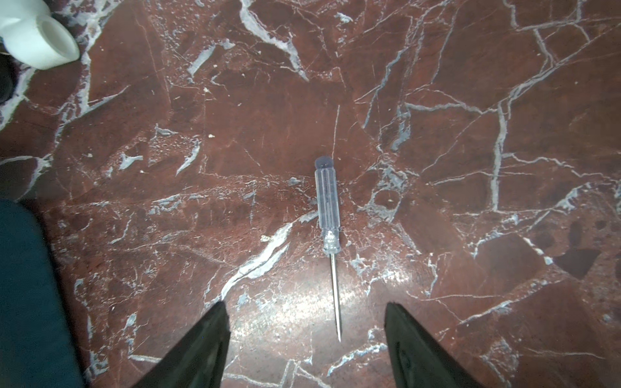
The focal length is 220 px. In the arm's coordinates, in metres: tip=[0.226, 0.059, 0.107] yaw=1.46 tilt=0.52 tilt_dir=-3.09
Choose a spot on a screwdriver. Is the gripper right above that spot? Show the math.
Screwdriver: pixel (324, 163)
Going straight down, the gripper lands at: (316, 259)
Error right in the image ≈ 0.007 m
Error up in the image ≈ 0.077 m
Image right, in the arm's axes = (cos(yaw), sin(yaw)) = (cos(1.46), sin(1.46)) = (0.111, 0.994)
Image up, in the arm's axes = (-sin(yaw), cos(yaw)) = (-0.994, 0.111)
Move = error right × image right + error up × image up = 0.007 × (0.111, 0.994) + 0.077 × (-0.994, 0.111) = (-0.076, 0.016) m
Goal = tip + move = (0.226, 0.059) + (-0.076, 0.016) = (0.150, 0.075) m
Distance to move = √((-0.076)² + 0.016²) = 0.078 m
Lined up (within 0.02 m)? 0.078 ≥ 0.02, so no
